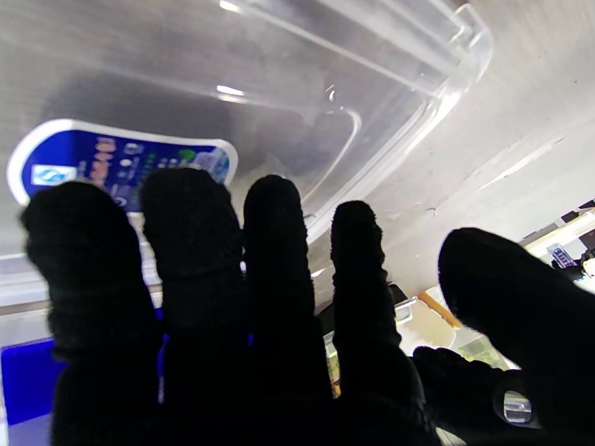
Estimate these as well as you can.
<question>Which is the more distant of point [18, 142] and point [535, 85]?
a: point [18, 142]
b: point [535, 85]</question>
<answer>b</answer>
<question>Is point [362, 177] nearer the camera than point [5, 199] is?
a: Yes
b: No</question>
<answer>b</answer>
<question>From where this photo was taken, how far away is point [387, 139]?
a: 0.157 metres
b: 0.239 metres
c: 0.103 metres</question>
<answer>a</answer>
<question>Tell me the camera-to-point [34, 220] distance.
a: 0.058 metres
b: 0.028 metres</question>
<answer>a</answer>
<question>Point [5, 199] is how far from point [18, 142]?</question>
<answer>0.023 metres</answer>
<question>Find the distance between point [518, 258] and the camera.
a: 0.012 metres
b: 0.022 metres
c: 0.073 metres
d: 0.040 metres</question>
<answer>c</answer>
